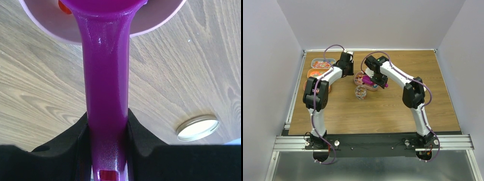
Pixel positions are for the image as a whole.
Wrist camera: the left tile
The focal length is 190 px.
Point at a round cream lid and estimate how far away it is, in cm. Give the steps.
Location: (198, 127)
Endpoints: (177, 136), (217, 119)
Span in the image = √((217 − 177)² + (136 − 119)²) = 43 px
Real span ≈ 8.5 cm
Distance = focal length × real span ÷ span in the image = 190 × 8.5 ÷ 43 = 37.6 cm
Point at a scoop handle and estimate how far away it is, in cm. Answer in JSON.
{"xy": [105, 66], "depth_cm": 9.3}
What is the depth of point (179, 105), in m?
0.305
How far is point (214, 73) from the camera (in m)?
0.257
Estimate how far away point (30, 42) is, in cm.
17.0
